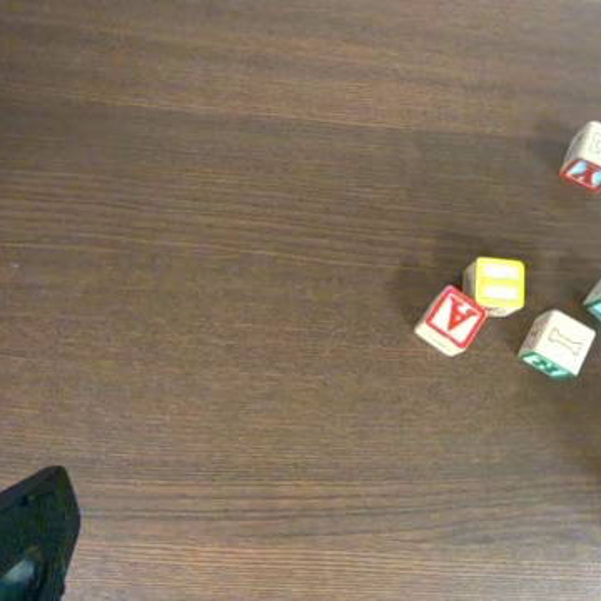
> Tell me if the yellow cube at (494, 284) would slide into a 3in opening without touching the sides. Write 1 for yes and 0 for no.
1
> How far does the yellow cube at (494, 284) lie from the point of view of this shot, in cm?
33.5cm
